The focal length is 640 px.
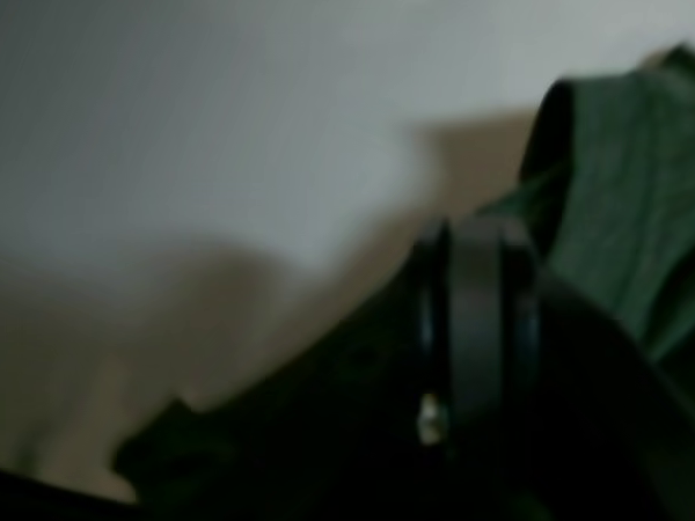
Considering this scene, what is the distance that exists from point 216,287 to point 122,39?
0.137 m

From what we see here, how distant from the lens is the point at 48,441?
0.277 m

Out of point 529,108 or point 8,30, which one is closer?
point 529,108

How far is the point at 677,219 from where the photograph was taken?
14.6cm

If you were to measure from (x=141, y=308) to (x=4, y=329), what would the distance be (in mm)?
73

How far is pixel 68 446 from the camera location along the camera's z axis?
0.271 metres

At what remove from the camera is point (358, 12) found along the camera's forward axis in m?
0.255

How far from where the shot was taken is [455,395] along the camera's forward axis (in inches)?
3.57

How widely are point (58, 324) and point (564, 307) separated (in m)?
0.251

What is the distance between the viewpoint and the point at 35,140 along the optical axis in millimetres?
329

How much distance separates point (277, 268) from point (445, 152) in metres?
0.075

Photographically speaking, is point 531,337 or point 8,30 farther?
point 8,30

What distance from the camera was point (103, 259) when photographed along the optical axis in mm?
288

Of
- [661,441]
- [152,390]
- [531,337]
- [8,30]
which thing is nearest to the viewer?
[661,441]

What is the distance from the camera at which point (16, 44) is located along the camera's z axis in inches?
14.03

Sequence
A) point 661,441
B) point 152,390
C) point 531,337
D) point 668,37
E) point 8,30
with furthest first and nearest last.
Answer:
point 8,30 → point 152,390 → point 668,37 → point 531,337 → point 661,441

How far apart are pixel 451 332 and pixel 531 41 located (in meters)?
0.154

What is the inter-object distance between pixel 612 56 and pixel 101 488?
240 mm

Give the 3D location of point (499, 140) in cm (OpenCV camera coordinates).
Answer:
(5.1, -4.0, 20.8)

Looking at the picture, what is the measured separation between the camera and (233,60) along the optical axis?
28.2cm

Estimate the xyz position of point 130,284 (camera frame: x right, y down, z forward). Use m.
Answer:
(-0.083, 0.010, 0.277)

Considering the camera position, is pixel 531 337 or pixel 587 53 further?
pixel 587 53

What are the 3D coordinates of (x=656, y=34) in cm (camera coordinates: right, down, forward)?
(9.7, -7.2, 18.7)
